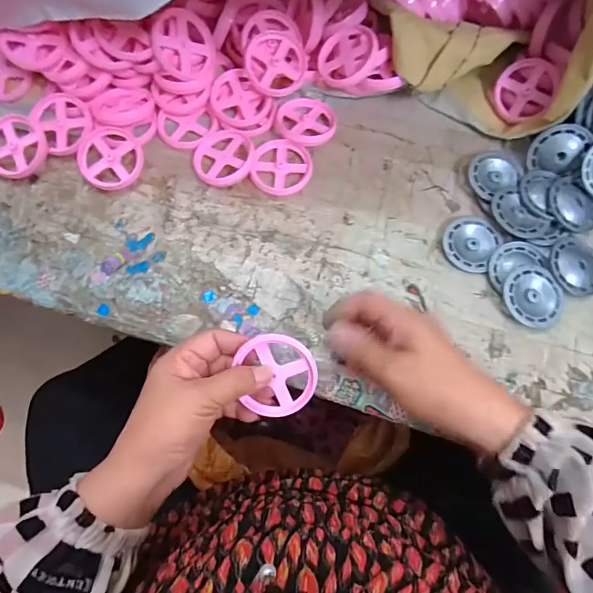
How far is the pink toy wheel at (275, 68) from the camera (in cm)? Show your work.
Edges: (275, 31), (275, 97)
True size ≈ 6.9 cm
Apparent size = 97 − 31 = 66 px
Focal length ≈ 420 px
Depth = focal length × true size / apparent size = 420 × 6.9 / 66 = 43.9 cm
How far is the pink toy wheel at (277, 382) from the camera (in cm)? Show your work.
Edges: (231, 364), (316, 364)
True size ≈ 6.4 cm
Apparent size = 316 − 231 = 85 px
Depth = focal length × true size / apparent size = 420 × 6.4 / 85 = 31.6 cm
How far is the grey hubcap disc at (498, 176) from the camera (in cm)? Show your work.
Edges: (467, 174), (522, 174)
True size ≈ 5.6 cm
Apparent size = 522 − 467 = 55 px
Depth = focal length × true size / apparent size = 420 × 5.6 / 55 = 42.8 cm
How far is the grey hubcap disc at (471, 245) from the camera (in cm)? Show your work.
Edges: (443, 229), (492, 255)
True size ≈ 5.3 cm
Apparent size = √((492 − 443)² + (255 − 229)²) = 55 px
Depth = focal length × true size / apparent size = 420 × 5.3 / 55 = 40.5 cm
